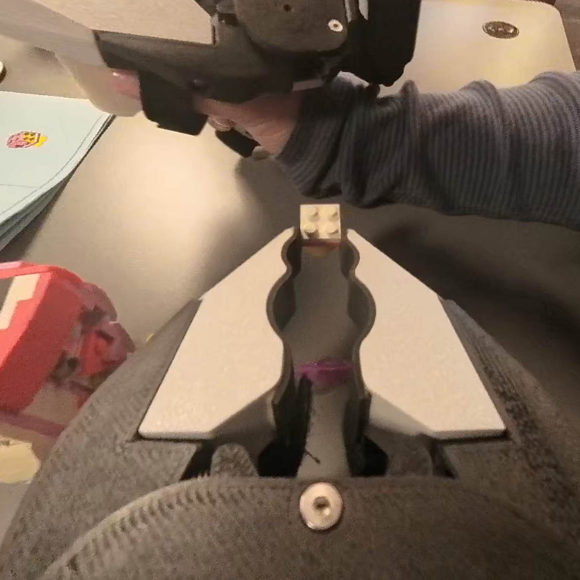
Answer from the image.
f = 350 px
The depth at the surface at (552, 89) is 16 cm.
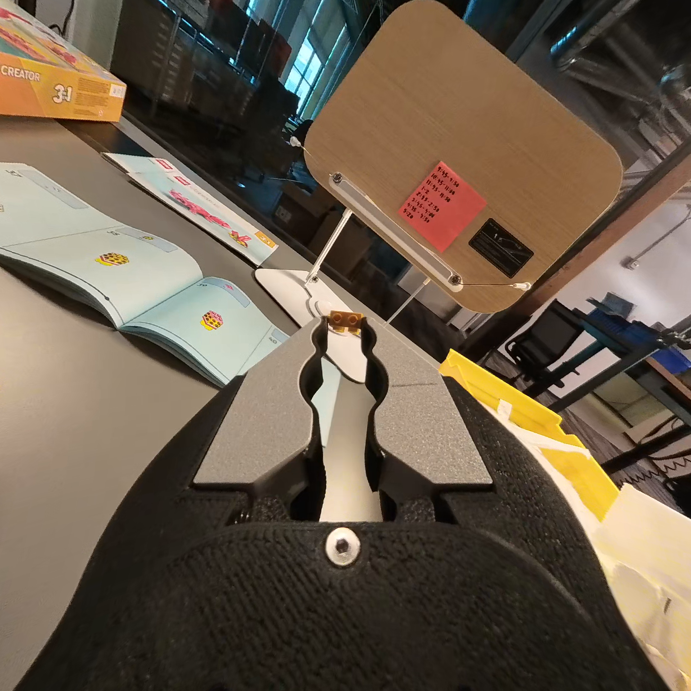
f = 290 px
The depth at the small tan two-stud brick at (344, 322) is 14 cm.
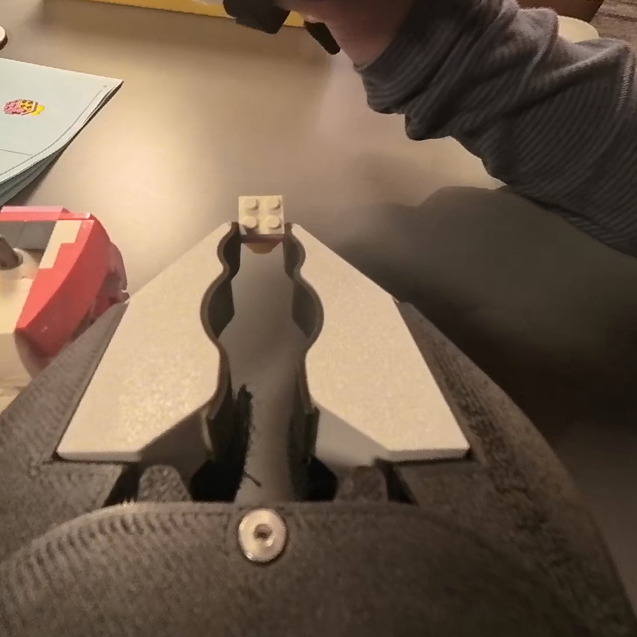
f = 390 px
The depth at the grey table at (255, 113) is 26 cm.
